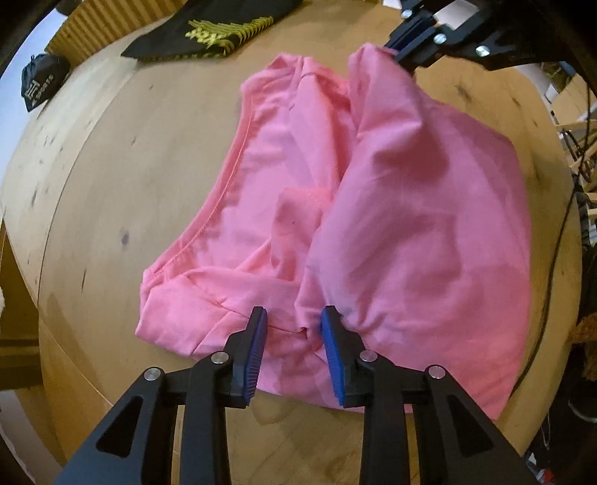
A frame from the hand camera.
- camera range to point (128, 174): 0.223 m.
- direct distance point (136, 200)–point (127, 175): 0.050 m.
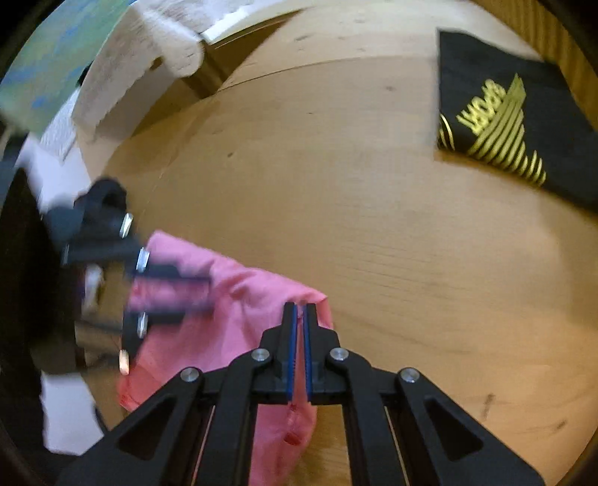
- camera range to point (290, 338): 0.088 m.
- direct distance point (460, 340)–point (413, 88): 0.241 m.
